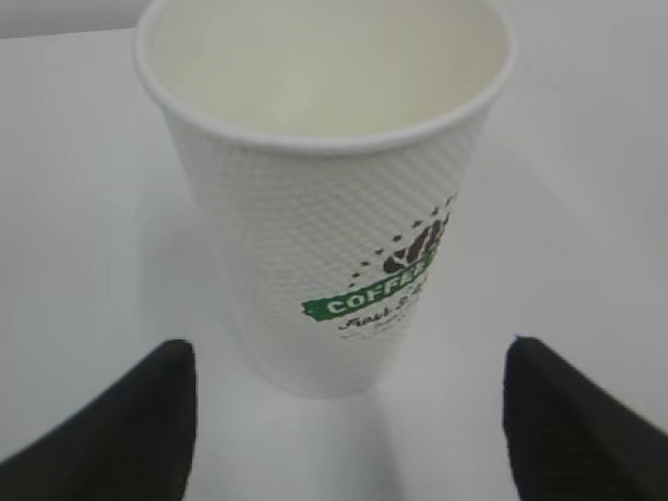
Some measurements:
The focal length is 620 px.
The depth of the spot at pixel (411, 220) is 14.4 centimeters.
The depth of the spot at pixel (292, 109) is 19.8 centimeters.
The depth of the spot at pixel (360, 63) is 18.7 centimeters.
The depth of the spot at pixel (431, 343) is 22.6 centimeters.
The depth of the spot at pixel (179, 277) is 24.5 centimeters.
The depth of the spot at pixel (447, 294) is 24.1 centimeters.
